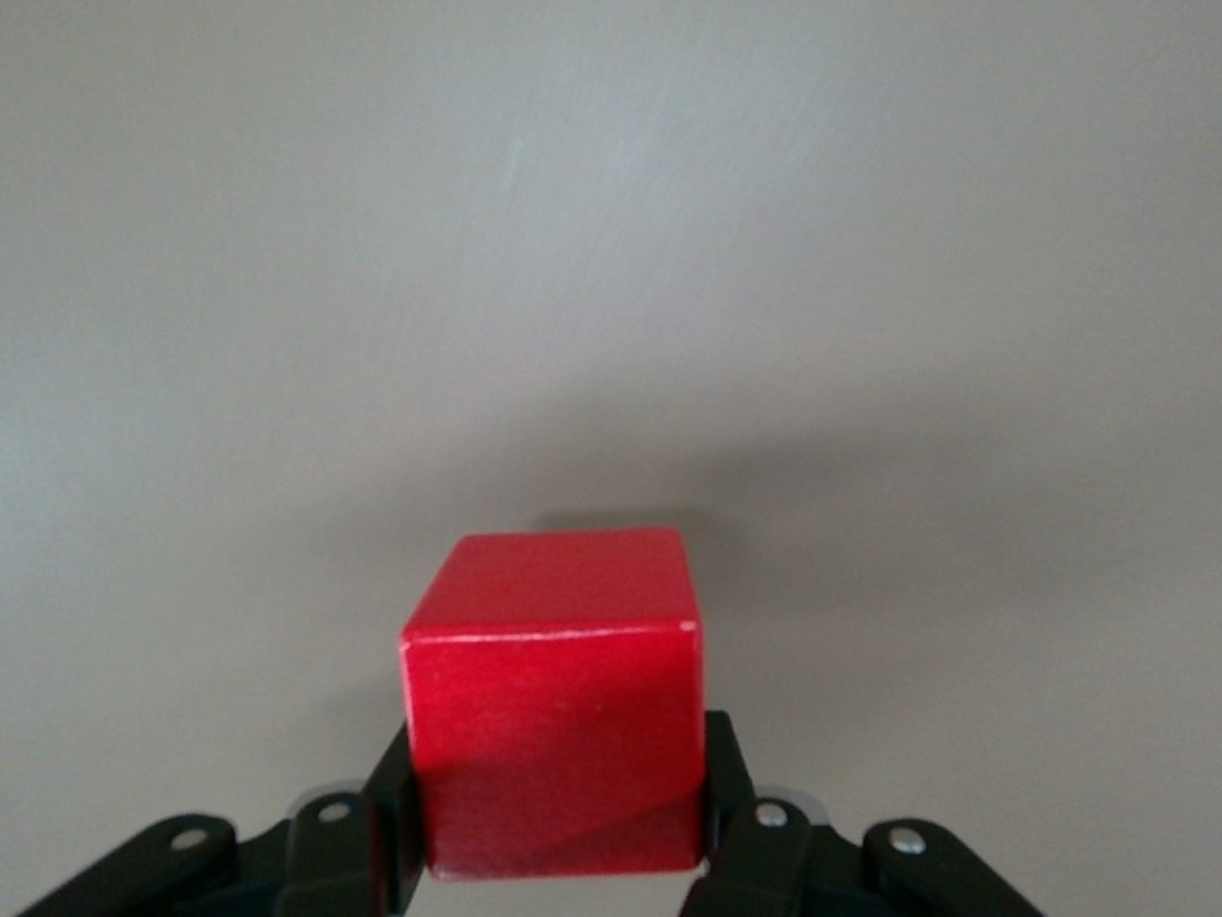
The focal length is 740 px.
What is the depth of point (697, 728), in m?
0.121
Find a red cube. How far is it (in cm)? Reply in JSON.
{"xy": [554, 688], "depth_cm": 11.9}
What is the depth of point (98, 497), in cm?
20.2
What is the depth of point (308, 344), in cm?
19.3
